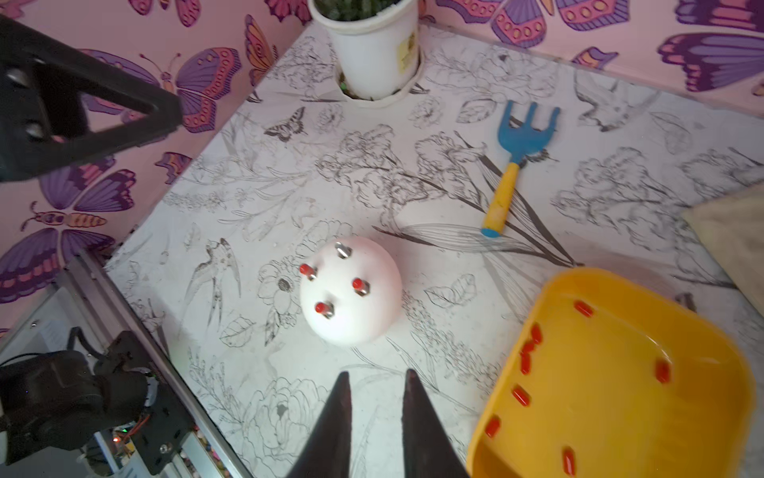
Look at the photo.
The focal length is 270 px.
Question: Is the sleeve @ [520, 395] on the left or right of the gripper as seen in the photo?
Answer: Right

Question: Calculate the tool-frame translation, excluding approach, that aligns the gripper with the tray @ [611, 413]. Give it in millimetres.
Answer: Right 244 mm, then down 191 mm

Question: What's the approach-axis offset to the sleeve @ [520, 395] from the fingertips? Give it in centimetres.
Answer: About 13.0 cm

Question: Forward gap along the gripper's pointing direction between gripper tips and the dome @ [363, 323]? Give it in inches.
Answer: About 5.4 in

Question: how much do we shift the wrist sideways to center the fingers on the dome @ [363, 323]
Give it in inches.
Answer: Left 0.5 in

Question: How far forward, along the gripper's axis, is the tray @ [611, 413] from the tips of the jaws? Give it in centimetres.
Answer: About 11.1 cm

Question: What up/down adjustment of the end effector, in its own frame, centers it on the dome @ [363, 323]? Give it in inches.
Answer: Down 4.1 in

